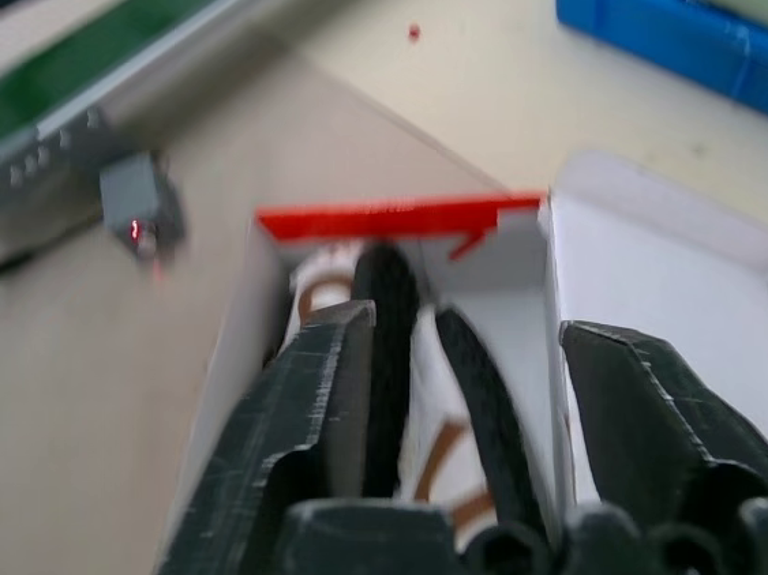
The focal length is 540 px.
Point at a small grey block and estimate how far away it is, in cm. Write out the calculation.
Position in the image: (138, 200)
Opposite edges: (117, 162), (160, 247)
Span in pixels = √((160 - 117)² + (247 - 162)²) = 95 px
Actual span ≈ 6.3 cm
Depth = focal length · actual span / span in pixels = 540 · 6.3 / 95 = 35.8 cm
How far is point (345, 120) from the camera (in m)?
0.41
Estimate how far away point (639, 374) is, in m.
0.07
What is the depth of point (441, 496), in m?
0.20
